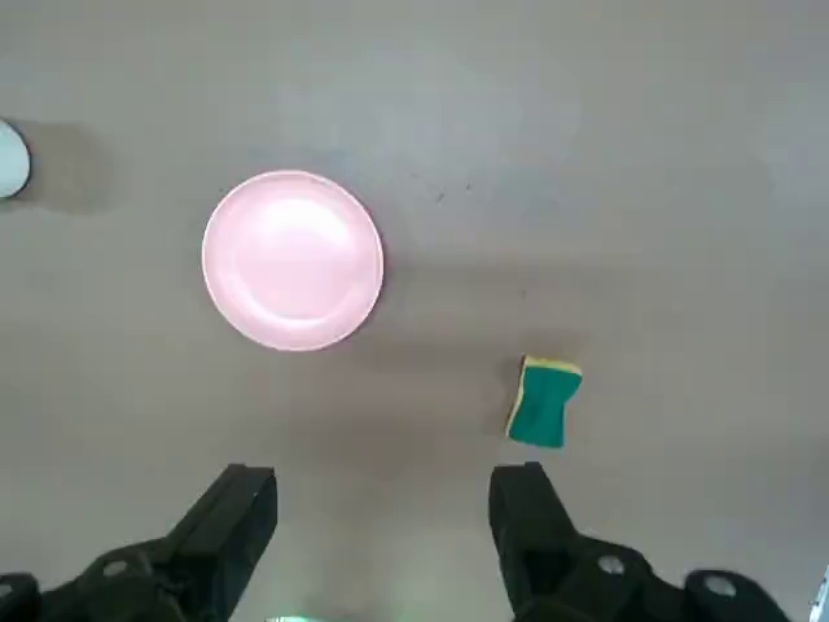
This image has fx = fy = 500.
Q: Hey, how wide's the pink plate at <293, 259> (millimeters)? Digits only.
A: 201
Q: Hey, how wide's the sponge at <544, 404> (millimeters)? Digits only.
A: 60
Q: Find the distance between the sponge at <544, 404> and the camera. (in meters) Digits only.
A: 0.591
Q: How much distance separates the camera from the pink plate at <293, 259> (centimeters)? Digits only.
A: 57.0
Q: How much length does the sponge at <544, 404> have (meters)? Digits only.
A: 0.105
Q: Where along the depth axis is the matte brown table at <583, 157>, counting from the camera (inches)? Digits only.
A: 21.5
